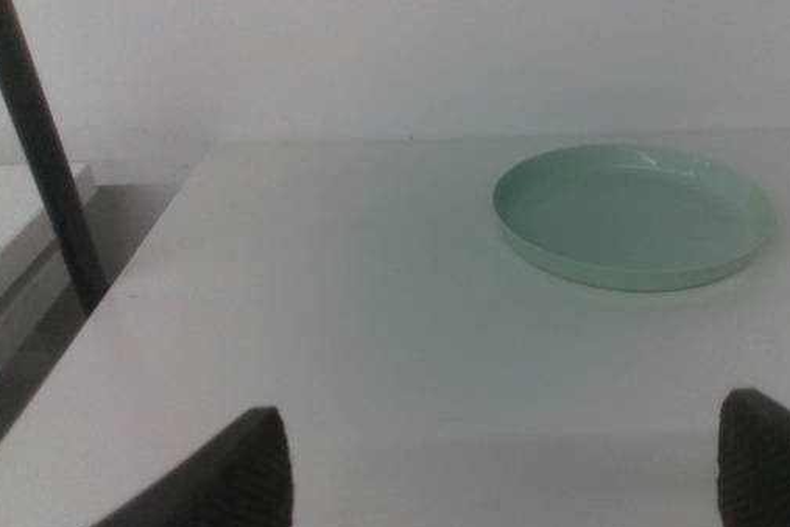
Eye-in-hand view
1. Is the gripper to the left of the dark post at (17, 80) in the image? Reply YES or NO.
NO
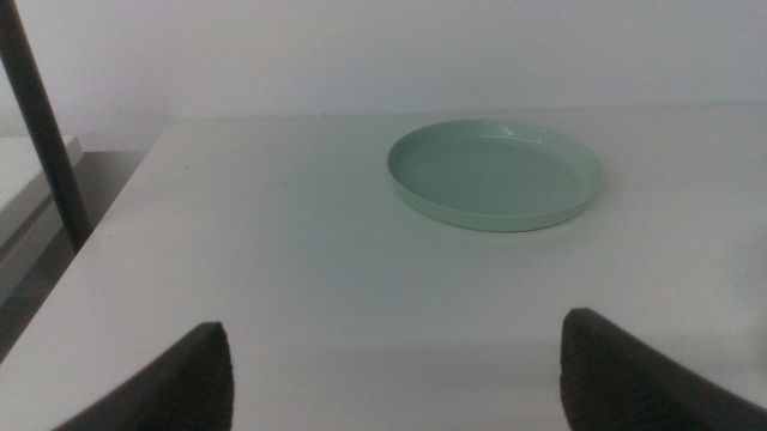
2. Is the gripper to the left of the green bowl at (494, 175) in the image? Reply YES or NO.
YES
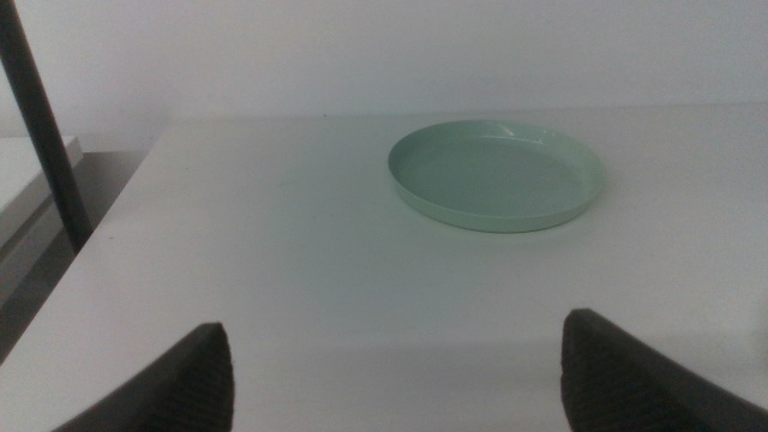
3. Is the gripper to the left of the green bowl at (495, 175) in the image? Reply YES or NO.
YES
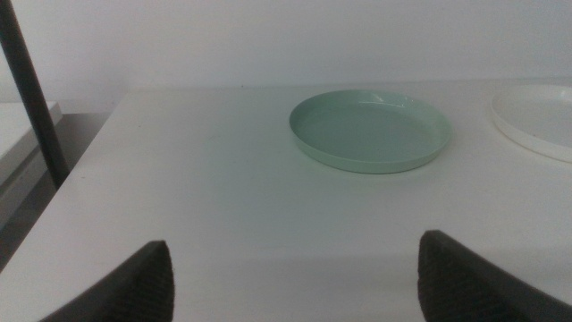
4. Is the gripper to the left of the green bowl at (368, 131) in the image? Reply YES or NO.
YES
